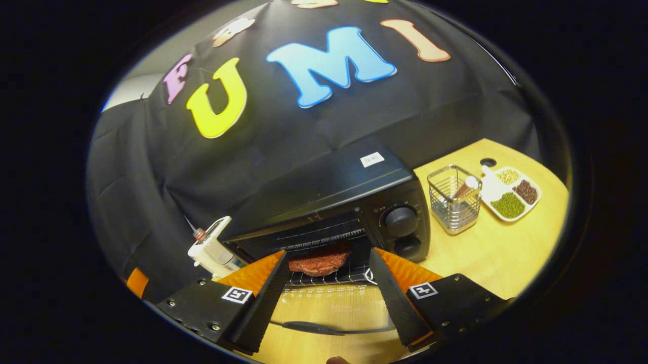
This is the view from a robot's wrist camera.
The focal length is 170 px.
depth of the surface at column 279, row 161 = 0.528 m
the black electric oven near column 324, row 194 depth (from camera) = 0.182 m
the surface at column 417, row 245 camera depth = 0.172 m
the black electric oven near column 324, row 194 → the surface at column 279, row 161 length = 0.394 m
range to the surface at column 342, row 202 = 0.150 m
the surface at column 461, row 200 camera depth = 0.179 m
estimated depth of the surface at column 428, row 90 = 0.353 m
